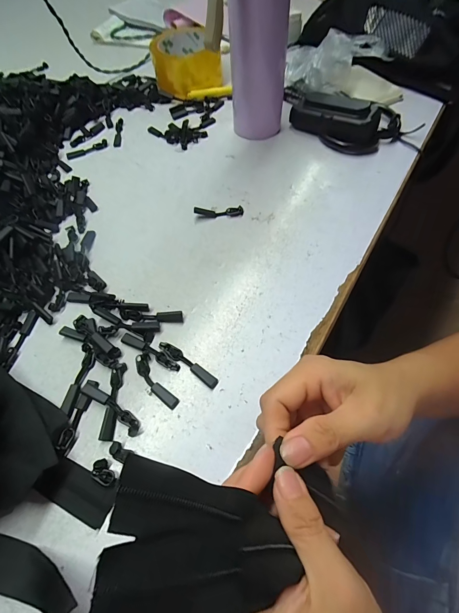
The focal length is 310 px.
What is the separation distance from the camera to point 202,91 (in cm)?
45.3

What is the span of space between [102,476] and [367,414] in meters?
0.183

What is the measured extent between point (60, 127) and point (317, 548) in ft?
1.762

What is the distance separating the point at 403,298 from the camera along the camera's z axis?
645 mm

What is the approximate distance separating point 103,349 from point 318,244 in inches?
8.97

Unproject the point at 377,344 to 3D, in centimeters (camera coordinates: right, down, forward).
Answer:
(35.4, 9.0, 73.5)

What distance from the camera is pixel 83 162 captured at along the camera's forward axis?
1.318 feet

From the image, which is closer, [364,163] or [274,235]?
[274,235]

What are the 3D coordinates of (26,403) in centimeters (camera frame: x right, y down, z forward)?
(-15.6, 7.5, 23.7)

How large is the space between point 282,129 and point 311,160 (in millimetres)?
71

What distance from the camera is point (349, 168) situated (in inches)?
14.62

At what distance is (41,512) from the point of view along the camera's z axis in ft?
0.698

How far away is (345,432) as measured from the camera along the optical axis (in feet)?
0.560

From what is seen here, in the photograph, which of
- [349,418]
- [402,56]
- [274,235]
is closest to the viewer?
[349,418]

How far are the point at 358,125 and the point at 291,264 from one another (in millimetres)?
201

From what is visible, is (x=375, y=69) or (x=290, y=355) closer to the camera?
(x=290, y=355)

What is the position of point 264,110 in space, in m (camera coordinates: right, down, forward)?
(0.046, -0.254, 0.401)

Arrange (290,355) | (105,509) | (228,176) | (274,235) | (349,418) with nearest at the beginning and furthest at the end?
(349,418)
(105,509)
(290,355)
(274,235)
(228,176)

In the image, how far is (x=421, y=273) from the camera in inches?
23.37

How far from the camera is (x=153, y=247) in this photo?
0.329 m

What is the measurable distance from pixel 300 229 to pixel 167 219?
0.148 m

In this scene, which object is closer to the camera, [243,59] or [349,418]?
[349,418]

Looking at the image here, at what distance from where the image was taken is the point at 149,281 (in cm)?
30.7
